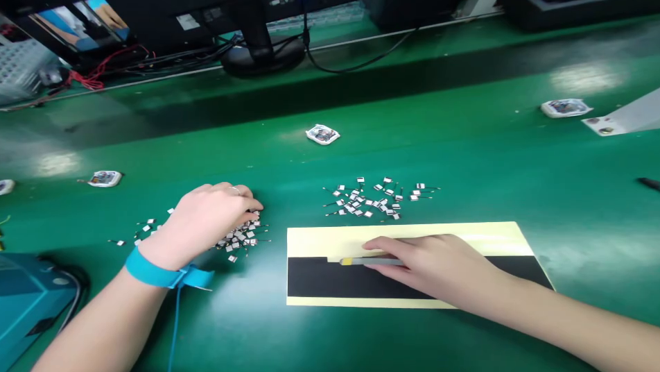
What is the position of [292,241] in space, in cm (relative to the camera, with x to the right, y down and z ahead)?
(-4.8, 9.3, 26.7)

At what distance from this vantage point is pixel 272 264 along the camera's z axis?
9.85 inches

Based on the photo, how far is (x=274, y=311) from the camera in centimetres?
22.5

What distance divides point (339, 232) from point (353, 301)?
0.095 m

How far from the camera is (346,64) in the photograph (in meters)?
0.452

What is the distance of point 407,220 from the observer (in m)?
0.281

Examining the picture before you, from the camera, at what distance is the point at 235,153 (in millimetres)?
348

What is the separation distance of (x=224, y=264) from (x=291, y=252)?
8.7 cm

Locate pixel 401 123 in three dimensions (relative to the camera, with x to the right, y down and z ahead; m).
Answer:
(0.111, -0.134, 0.372)

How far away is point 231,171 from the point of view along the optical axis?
32.9 cm

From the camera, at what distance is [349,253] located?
25.5 cm

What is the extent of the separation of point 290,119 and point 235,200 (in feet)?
0.851

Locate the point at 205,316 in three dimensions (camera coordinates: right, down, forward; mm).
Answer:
(-141, 196, 221)

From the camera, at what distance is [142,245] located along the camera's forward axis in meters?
0.161

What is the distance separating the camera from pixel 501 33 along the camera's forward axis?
0.473 metres
